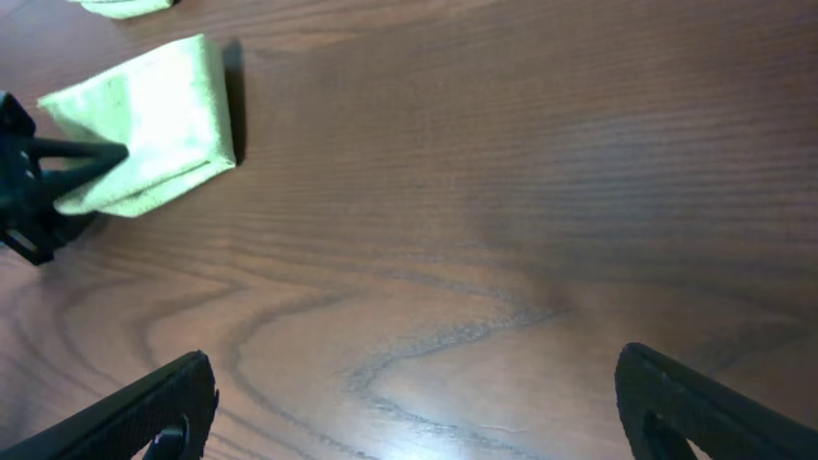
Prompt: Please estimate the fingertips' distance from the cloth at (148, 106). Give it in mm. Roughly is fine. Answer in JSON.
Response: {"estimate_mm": 320}

